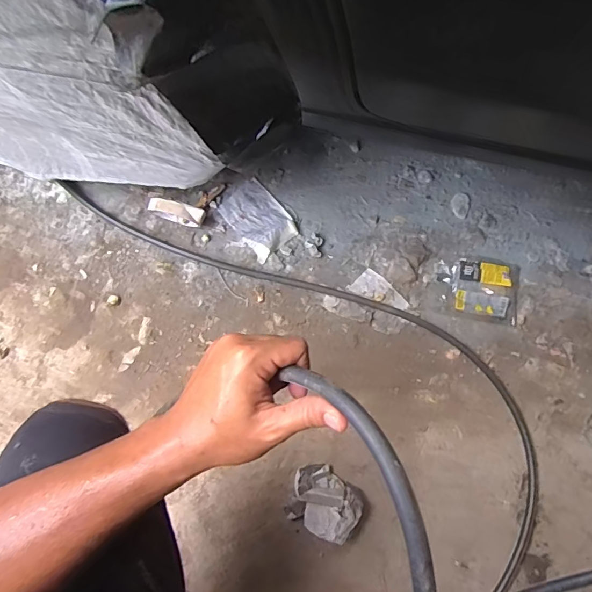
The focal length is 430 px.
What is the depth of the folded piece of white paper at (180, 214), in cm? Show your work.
Edge pixels: (148, 203), (204, 220)
Real size: about 11.4 cm
Size in the image = sqrt((204 - 148)^2 + (220 - 203)^2) = 59 px
Depth = focal length * real size / size in the image = 430 * 11.4 / 59 = 83.1 cm
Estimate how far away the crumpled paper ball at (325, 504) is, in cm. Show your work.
Edge pixels: (294, 474), (363, 517)
Real size: about 13.5 cm
Size in the image = sqrt((363 - 294)^2 + (517 - 474)^2) = 81 px
Depth = focal length * real size / size in the image = 430 * 13.5 / 81 = 71.7 cm
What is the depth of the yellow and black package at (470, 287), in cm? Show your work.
Edge pixels: (430, 281), (519, 281)
Real size: about 16.8 cm
Size in the image = 519 - 430 = 89 px
Depth = focal length * real size / size in the image = 430 * 16.8 / 89 = 81.2 cm
